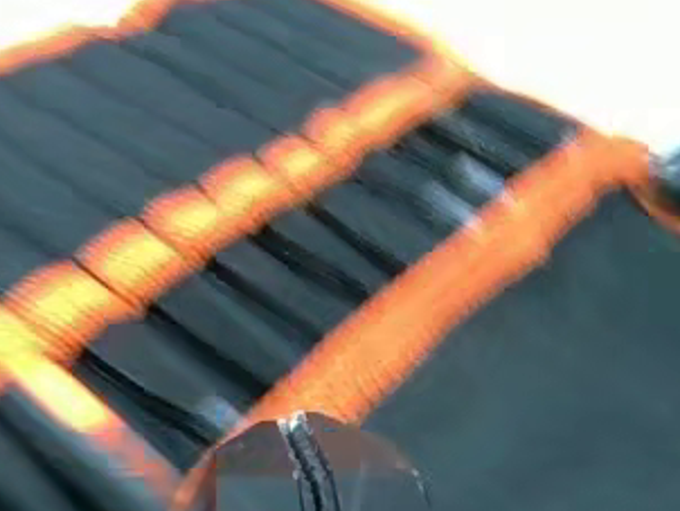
The surface at (593,257) vs the surface at (12,325): how much deeper into the scene is the first?
74 mm
depth check: the surface at (451,264) vs the surface at (275,379), which is farther
The surface at (451,264)
please estimate depth for the surface at (338,363)
148 mm
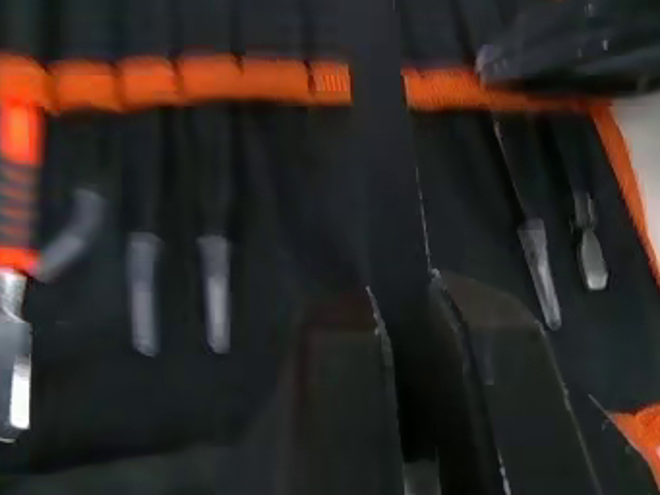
The surface at (82,294) vs the surface at (488,474): how much deeper into the scene is the first?
94 mm
depth check: the orange strip seen at (186,78) vs the surface at (51,312), which is farther
The orange strip seen at (186,78)
please estimate depth for the surface at (401,209)
99 mm
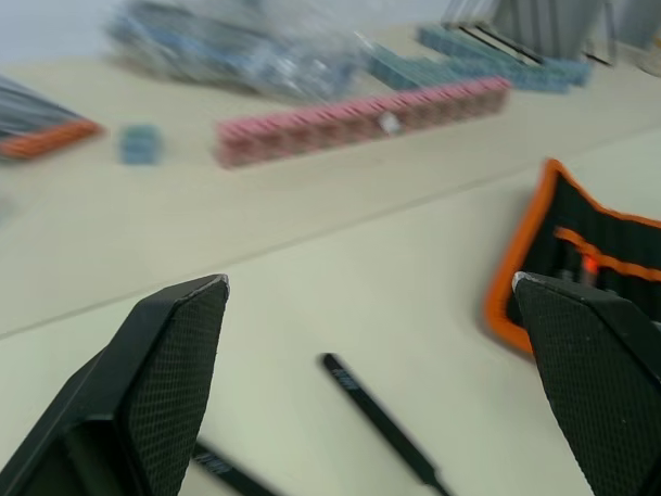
The surface at (274,124) vs the tweezers seen at (385,425): how much deeper into the scene is the first?
163 mm
depth check: the surface at (541,195) vs the surface at (386,123), which is farther
The surface at (386,123)
please estimate depth for the surface at (174,29)
459 mm
